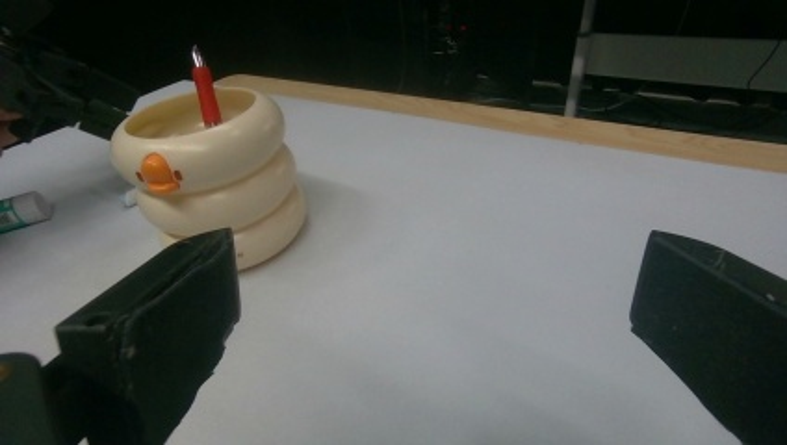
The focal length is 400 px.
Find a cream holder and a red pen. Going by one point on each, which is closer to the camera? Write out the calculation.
Cream holder: at (212, 175), depth ≈ 22.3 cm
Red pen: at (201, 71), depth ≈ 26.5 cm
Compare the depths: 22.3 < 26.5
Closer: cream holder
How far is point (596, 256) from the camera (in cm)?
25.5
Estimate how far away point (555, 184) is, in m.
0.320
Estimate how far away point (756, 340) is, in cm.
6.0
